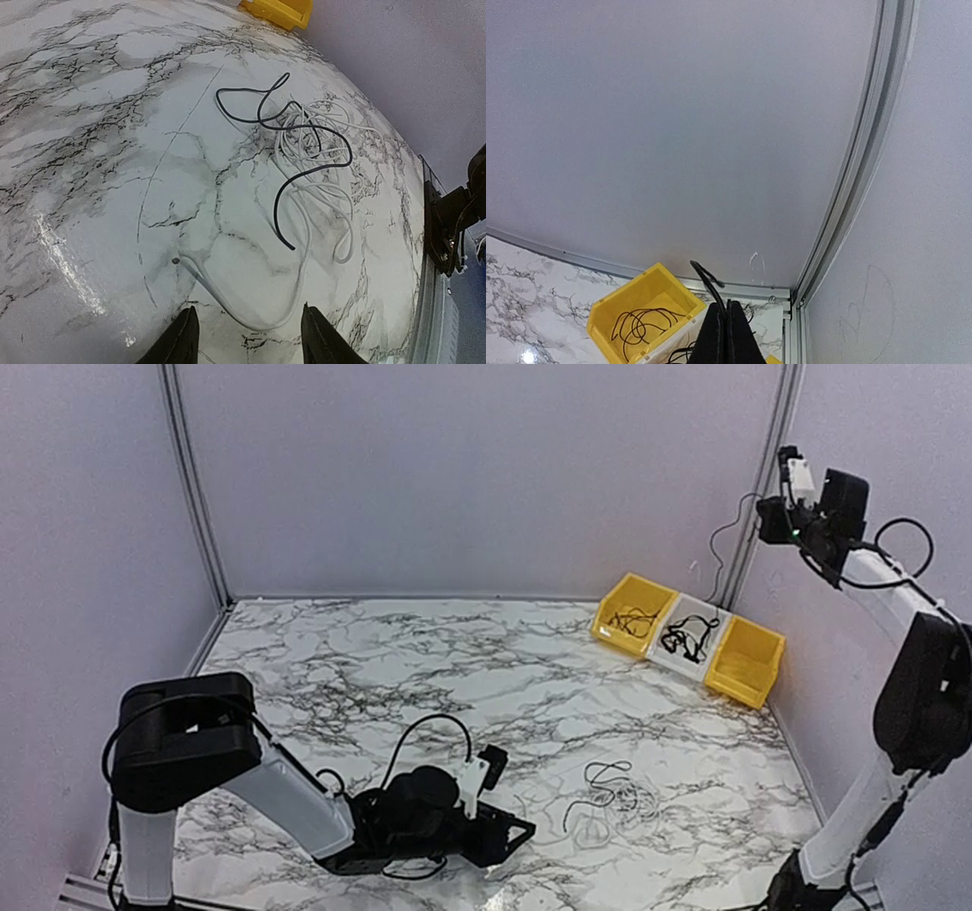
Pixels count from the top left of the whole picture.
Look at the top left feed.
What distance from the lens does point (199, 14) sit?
0.896 ft

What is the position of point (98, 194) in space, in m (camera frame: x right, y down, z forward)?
(-0.070, 0.003, 0.106)

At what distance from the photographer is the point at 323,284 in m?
0.146

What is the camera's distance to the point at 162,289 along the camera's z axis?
100mm

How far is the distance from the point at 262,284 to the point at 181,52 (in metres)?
0.199

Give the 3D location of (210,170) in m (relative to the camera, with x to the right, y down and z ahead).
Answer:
(-0.022, -0.010, 0.149)

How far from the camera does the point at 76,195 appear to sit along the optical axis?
3.93 inches

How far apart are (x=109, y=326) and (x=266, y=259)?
8.6 cm

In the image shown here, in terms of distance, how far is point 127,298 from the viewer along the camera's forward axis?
90 mm

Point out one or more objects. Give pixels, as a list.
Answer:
- black strand [275, 209]

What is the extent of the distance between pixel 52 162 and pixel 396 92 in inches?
22.51

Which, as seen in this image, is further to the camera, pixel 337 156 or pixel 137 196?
pixel 337 156

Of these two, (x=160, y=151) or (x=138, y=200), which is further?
(x=160, y=151)

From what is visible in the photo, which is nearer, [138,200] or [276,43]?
[138,200]

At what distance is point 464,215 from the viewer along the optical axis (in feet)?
0.866

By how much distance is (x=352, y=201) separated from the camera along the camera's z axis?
21.1cm

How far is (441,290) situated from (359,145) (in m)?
0.208

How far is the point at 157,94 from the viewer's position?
16.0 cm
